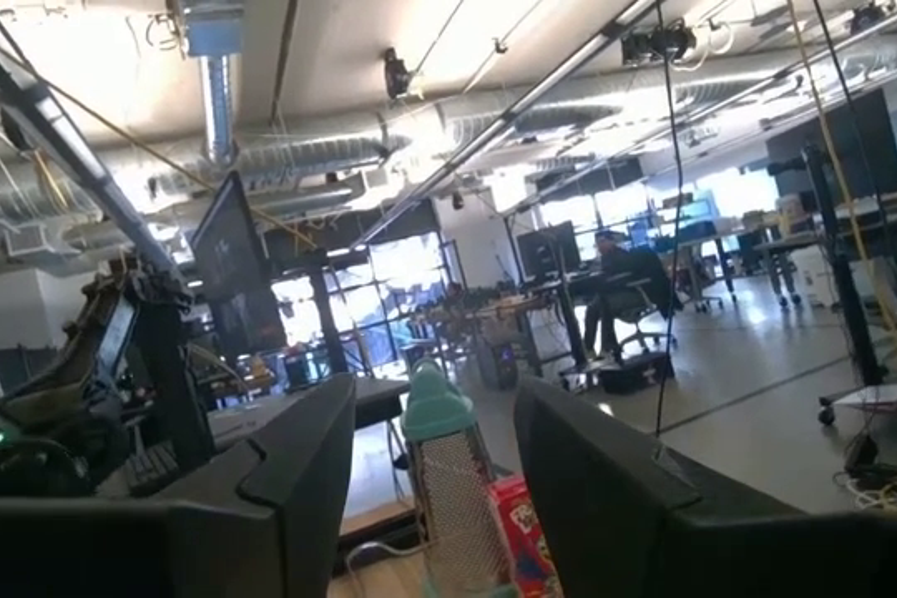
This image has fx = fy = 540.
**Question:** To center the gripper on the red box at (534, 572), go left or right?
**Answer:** right

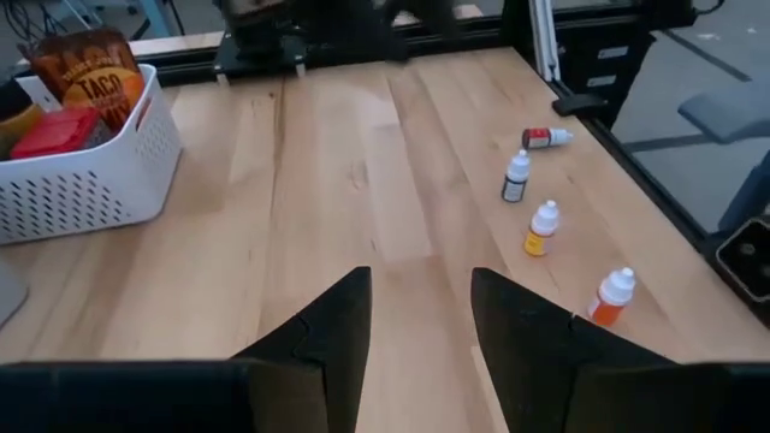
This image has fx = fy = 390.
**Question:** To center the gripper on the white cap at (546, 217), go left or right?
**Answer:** right

